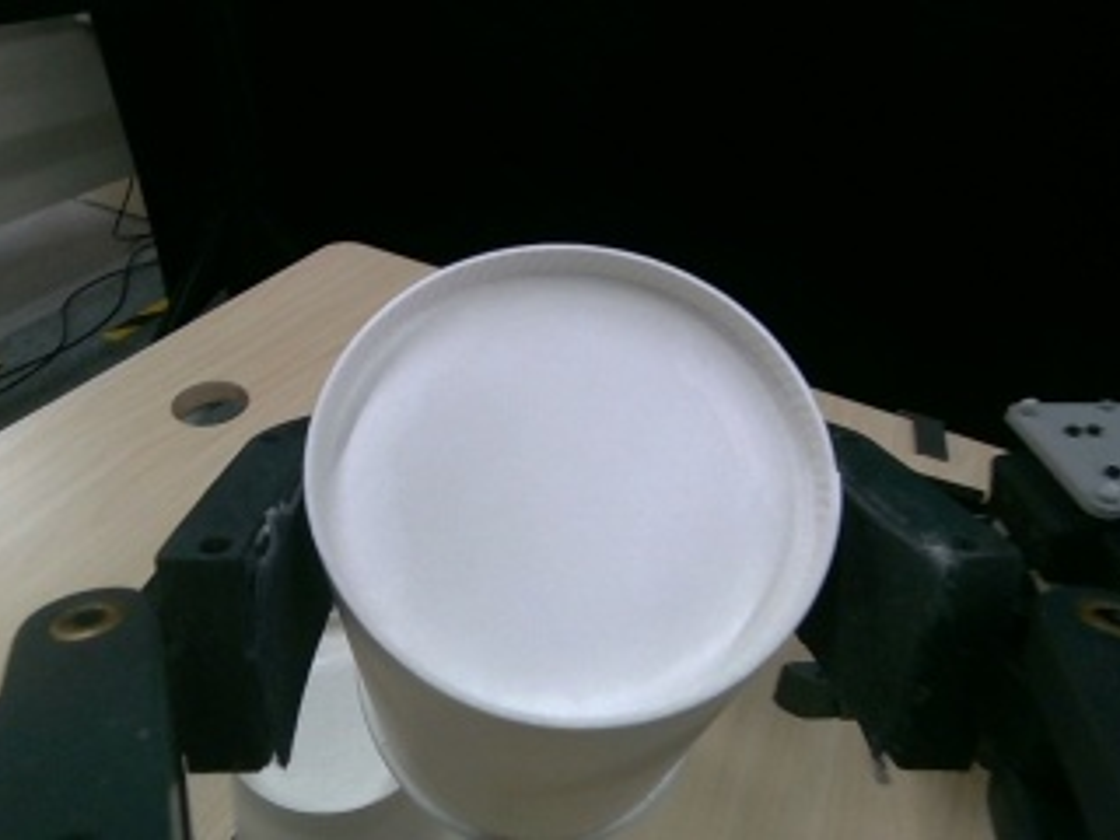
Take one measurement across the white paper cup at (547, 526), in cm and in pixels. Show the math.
True size ≈ 5.2 cm
Opposite edges: (344, 355), (735, 685)
Size in pixels = √((735 - 344)² + (685 - 355)²) = 512 px
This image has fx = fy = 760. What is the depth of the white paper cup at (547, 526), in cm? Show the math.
Depth = focal length × true size / size in pixels = 760 × 5.2 / 512 = 7.7 cm
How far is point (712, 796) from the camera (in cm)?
31.5
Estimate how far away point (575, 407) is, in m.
0.088
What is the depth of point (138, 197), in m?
2.113
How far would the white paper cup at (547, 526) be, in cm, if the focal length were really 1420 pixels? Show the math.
Depth = focal length × true size / size in pixels = 1420 × 5.2 / 512 = 14.4 cm
